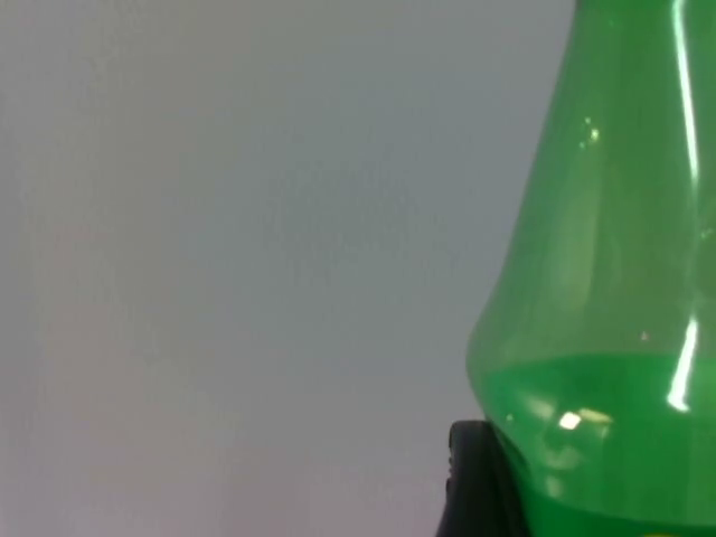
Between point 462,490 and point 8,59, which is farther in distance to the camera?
point 8,59

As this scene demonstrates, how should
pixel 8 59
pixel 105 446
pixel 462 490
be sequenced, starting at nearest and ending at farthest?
pixel 462 490, pixel 8 59, pixel 105 446

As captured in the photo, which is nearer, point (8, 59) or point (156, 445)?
point (8, 59)

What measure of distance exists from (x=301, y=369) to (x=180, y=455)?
0.061m

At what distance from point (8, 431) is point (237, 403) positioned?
0.297 feet

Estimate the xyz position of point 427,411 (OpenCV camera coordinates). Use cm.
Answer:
(2.7, 5.4, 28.7)

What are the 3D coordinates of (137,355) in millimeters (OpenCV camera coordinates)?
(-90, 30, 276)

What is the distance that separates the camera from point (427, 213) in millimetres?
278

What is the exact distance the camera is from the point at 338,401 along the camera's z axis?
0.926 feet

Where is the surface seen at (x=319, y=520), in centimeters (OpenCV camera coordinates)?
(-1.8, 10.1, 28.9)

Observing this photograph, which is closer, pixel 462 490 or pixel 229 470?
pixel 462 490

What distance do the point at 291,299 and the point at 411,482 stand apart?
0.093m

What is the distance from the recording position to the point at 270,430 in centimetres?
28.2

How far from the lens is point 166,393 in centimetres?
28.1

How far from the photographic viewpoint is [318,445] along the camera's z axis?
0.930 ft

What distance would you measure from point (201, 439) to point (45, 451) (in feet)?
0.203

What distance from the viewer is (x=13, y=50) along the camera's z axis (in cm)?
25.8

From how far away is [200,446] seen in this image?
28.6 cm

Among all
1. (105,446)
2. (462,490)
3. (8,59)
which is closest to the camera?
(462,490)

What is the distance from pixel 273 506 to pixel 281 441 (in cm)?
2.8

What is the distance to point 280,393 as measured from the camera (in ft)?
0.922

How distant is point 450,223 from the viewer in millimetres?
280

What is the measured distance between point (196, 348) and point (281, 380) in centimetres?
3.7
